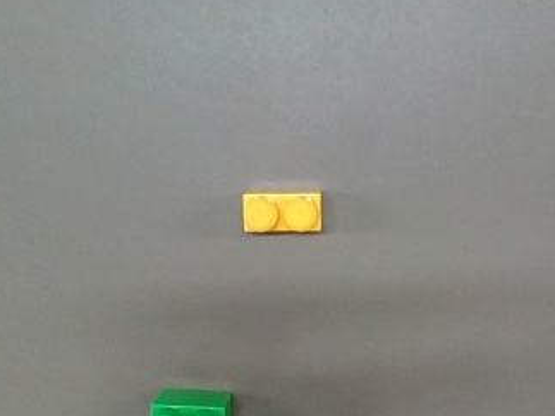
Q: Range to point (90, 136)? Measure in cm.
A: 59.1 cm.
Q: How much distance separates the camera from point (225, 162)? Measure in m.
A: 0.584 m.
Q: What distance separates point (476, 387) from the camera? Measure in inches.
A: 23.1 in.
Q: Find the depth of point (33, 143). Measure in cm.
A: 59.6 cm.
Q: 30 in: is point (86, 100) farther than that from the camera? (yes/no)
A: No.
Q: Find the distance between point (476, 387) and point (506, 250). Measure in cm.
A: 13.1 cm.
